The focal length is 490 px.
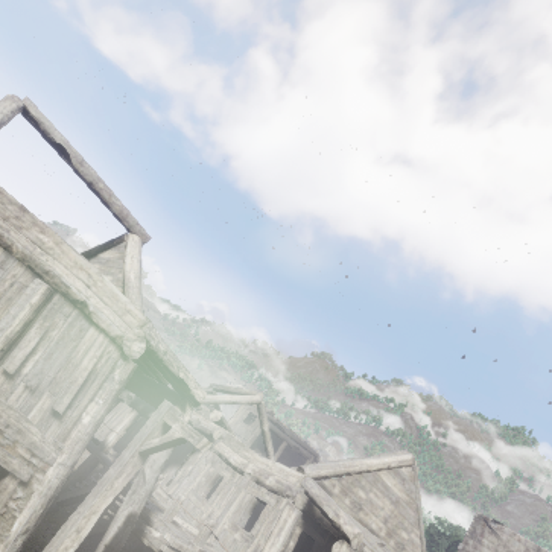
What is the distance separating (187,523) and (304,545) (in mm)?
3524

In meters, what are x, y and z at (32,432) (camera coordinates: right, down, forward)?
(-4.51, 2.90, 8.84)

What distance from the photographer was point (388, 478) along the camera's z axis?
1676 centimetres

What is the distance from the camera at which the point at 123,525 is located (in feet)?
33.2

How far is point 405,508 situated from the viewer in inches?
683

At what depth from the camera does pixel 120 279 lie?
1265cm

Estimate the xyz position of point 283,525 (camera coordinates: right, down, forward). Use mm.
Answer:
(181, 6842, 13304)

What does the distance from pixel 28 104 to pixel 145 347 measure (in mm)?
7657

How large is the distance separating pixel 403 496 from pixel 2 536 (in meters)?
13.2

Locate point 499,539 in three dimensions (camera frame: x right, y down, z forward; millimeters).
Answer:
(12836, 15222, 28453)

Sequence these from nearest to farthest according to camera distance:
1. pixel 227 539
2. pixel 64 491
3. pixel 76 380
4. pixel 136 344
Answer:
1. pixel 76 380
2. pixel 136 344
3. pixel 227 539
4. pixel 64 491

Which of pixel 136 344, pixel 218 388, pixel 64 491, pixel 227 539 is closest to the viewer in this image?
pixel 136 344

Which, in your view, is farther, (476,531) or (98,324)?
(476,531)

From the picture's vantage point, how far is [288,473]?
48.1 feet

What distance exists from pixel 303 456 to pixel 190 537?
84.2 feet

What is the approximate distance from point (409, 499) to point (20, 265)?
15232 millimetres

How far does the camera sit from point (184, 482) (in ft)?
54.9

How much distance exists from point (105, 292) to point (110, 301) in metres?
0.21

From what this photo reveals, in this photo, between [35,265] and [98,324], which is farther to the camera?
[98,324]

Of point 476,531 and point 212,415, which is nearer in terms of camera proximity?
point 212,415

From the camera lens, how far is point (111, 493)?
7.67 metres

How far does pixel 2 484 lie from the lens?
8.57 m

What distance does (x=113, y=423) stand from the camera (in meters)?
22.8
